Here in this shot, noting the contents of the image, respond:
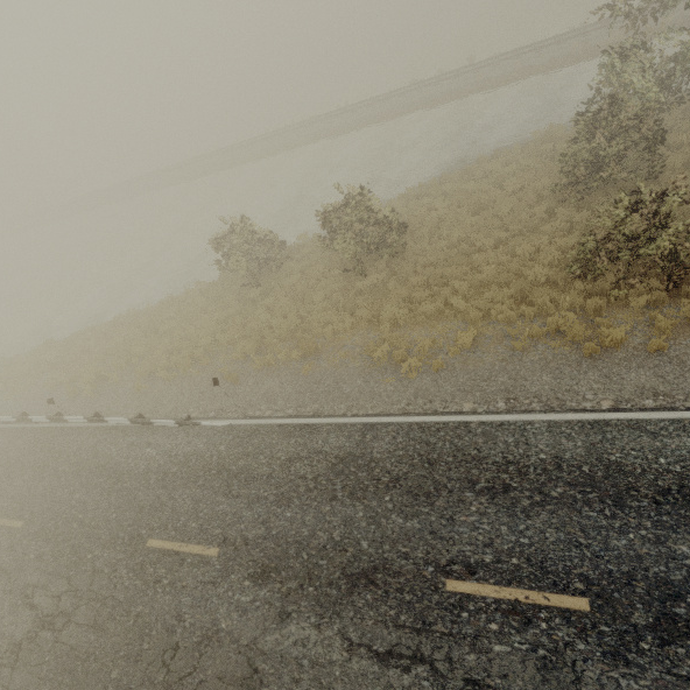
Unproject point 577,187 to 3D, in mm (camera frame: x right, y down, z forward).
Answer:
(8691, -5905, 14108)

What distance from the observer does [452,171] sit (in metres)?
19.7

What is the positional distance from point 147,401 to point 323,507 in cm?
898

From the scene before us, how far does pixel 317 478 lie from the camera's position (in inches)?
363

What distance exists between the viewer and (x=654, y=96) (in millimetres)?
11884

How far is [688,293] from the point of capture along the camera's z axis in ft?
31.8

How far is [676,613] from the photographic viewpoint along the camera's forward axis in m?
5.71

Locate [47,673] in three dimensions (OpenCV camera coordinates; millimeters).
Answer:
(-6524, 7185, 8055)

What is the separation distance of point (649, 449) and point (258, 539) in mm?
8432

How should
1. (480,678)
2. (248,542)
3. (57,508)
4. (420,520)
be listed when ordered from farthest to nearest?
(57,508) > (248,542) > (420,520) > (480,678)

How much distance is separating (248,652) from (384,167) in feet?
79.2

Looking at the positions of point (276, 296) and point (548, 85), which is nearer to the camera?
point (276, 296)

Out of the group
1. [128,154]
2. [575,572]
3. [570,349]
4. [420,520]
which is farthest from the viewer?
[128,154]

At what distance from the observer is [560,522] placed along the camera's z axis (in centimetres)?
698

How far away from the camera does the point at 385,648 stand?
6.50 m

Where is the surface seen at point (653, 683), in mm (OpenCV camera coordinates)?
(4328, 4761, 5312)

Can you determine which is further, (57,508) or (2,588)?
(57,508)

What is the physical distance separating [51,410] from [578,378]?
19.4 metres

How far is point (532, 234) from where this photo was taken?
12.9m

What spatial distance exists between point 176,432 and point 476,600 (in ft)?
31.7

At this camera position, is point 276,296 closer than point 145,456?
No
